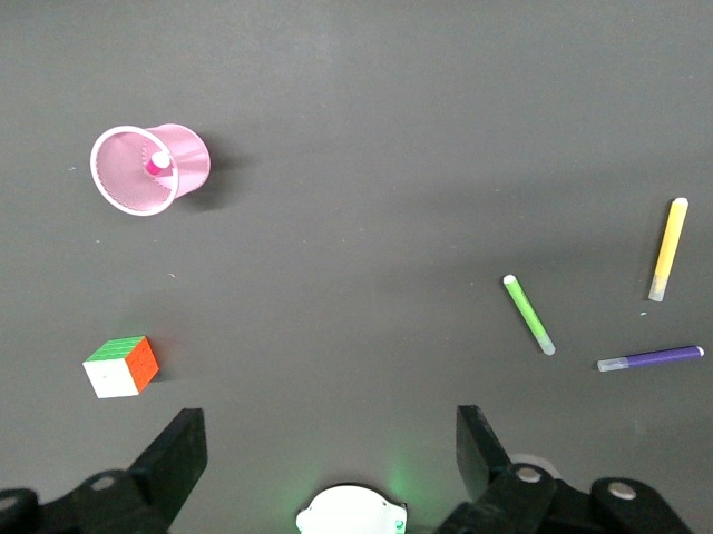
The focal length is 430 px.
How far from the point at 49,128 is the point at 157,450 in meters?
0.553

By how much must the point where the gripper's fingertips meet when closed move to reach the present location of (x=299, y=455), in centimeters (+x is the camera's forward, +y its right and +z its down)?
(52.7, -8.7, 23.4)

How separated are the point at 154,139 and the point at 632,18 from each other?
1.624ft

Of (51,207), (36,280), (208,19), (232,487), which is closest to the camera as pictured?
(208,19)

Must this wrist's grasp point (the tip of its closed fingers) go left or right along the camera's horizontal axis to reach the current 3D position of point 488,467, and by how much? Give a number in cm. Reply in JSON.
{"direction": "right", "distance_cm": 4.5}

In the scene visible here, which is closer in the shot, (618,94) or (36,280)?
(618,94)

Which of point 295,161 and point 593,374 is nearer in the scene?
point 295,161

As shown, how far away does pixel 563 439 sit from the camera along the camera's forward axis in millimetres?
648

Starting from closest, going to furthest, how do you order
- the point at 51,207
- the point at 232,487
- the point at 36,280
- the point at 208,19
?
the point at 208,19, the point at 51,207, the point at 36,280, the point at 232,487

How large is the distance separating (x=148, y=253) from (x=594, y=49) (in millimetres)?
579

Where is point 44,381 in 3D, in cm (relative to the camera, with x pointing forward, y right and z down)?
(66.3, -49.0, 17.0)

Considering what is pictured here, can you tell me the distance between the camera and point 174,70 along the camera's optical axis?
482 millimetres

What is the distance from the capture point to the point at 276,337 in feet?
1.997

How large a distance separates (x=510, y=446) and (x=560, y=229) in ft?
1.141

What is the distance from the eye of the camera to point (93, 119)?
508 millimetres

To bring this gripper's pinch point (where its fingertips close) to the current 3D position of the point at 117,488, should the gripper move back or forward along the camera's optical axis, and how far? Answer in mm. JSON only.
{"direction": "back", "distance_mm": 62}

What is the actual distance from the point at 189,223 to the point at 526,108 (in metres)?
0.425

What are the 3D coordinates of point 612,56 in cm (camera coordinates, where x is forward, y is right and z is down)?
(45.0, 26.5, -22.7)

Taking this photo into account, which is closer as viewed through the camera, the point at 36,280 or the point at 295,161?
the point at 295,161

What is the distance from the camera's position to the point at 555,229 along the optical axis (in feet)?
1.723

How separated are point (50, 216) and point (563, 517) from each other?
65.6 centimetres

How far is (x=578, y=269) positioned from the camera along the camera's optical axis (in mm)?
543

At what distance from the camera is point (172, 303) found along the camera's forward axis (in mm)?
597

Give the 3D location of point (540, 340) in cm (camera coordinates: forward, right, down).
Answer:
(57.5, 24.2, 9.3)

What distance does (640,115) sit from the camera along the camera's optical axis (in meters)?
0.470

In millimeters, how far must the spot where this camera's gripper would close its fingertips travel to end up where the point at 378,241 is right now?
396

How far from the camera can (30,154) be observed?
52.8 cm
